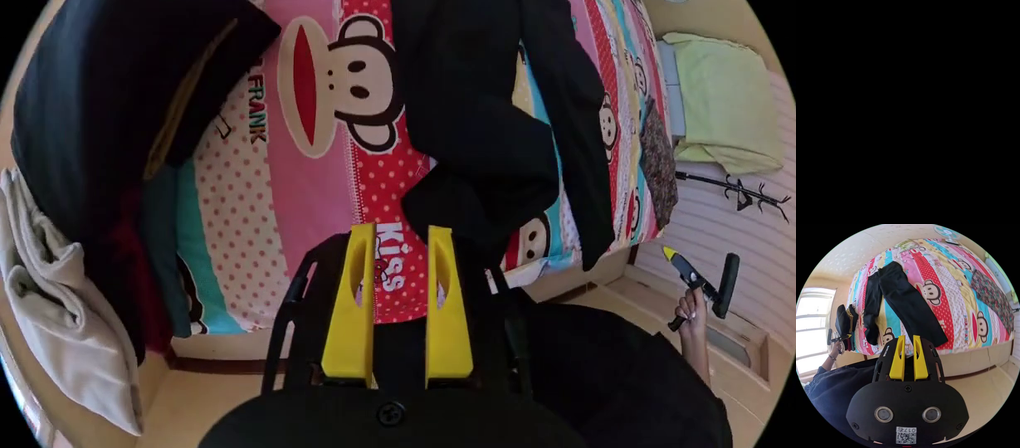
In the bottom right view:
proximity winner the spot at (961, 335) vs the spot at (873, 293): spot at (961, 335)
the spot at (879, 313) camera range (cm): 45.0
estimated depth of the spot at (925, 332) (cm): 33.2
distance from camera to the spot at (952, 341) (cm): 29.9
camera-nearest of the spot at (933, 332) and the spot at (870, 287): spot at (933, 332)
